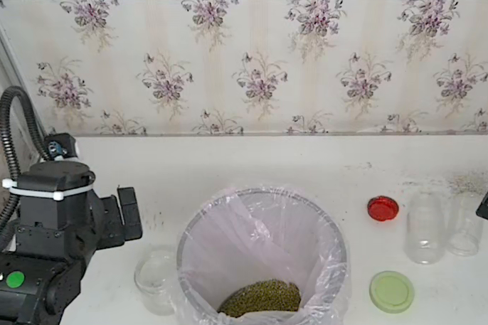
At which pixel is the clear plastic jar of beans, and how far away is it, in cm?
(427, 208), 107.5 cm
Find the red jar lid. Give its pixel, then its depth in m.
(380, 209), 1.094 m
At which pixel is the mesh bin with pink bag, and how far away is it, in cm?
(261, 280), 95.4 cm
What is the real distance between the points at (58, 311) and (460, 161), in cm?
98.9
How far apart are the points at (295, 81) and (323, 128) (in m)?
0.159
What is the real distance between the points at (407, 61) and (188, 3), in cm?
48.4
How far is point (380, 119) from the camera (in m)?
1.250
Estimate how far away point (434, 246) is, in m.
0.975
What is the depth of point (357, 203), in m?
1.105
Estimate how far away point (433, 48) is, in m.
1.117
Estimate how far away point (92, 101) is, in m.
1.192
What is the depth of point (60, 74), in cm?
113.6
